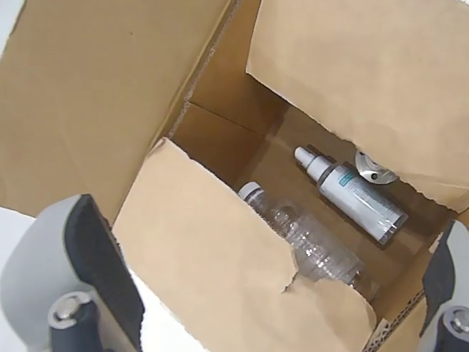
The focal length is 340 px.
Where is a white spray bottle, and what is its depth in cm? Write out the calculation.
Position in the image: (355, 196)
Edges: (297, 148), (396, 232)
Apparent span = √((396 - 297)² + (232 - 148)²) = 130 px
Real span ≈ 14.0 cm
Distance from the camera = focal length · real span / apparent span = 340 · 14.0 / 130 = 36.6 cm
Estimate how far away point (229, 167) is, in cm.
40.9
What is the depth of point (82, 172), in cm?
28.9
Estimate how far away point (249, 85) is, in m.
0.345
